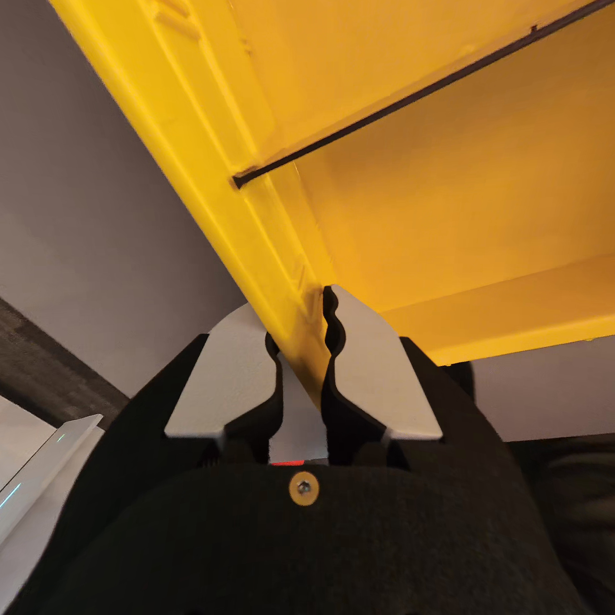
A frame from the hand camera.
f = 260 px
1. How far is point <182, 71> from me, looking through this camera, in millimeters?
74 mm.
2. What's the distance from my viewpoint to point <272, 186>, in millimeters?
112 mm.
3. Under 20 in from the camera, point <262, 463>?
Yes.
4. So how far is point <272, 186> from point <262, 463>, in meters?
0.289 m.
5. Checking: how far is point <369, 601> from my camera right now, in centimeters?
3.7 cm.
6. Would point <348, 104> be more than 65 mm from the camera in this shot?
Yes.
